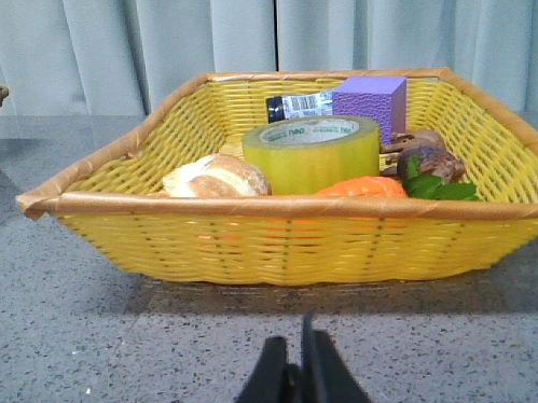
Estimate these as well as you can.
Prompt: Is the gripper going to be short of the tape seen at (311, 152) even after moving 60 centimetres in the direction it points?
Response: no

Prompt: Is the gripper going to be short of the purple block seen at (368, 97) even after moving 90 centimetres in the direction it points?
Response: no

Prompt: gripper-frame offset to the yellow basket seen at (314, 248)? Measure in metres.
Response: right 0.01 metres, then down 0.04 metres, then forward 0.16 metres

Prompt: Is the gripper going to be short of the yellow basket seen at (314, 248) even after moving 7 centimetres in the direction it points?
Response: yes

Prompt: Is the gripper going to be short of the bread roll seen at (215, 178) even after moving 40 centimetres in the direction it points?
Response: no

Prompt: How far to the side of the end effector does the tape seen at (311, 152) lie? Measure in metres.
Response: right 0.01 metres

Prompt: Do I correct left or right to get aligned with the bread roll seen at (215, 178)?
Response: left

